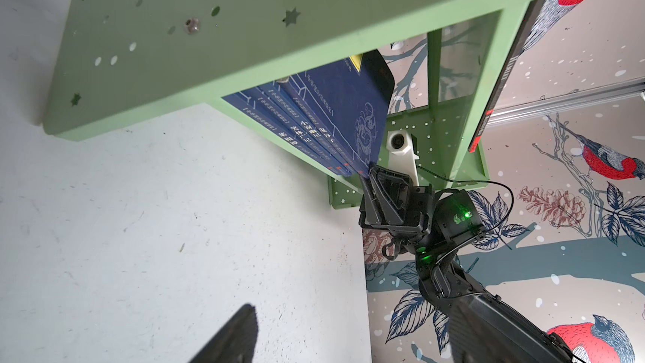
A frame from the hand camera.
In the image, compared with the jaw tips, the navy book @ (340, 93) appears higher.
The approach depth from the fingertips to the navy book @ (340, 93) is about 16.1 centimeters.
